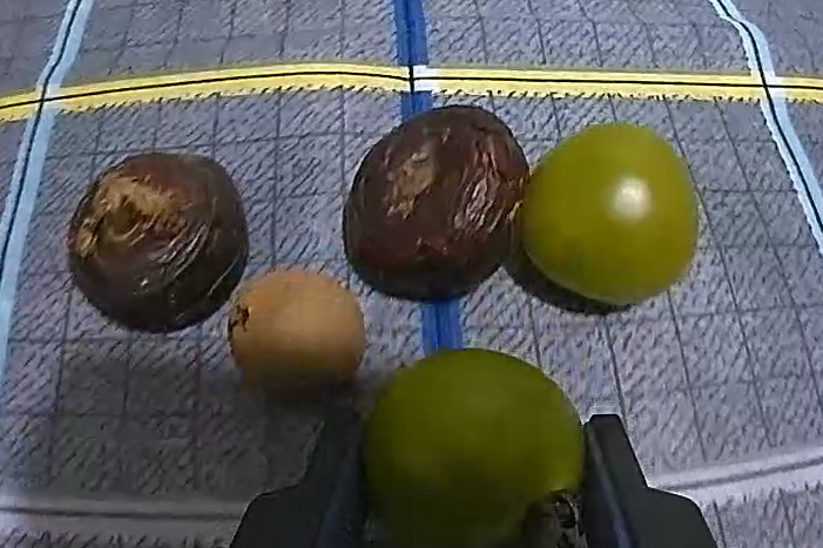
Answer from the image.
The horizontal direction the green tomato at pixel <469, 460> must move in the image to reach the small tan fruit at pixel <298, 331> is left.
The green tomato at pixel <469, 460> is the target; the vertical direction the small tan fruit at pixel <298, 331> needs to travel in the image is down.
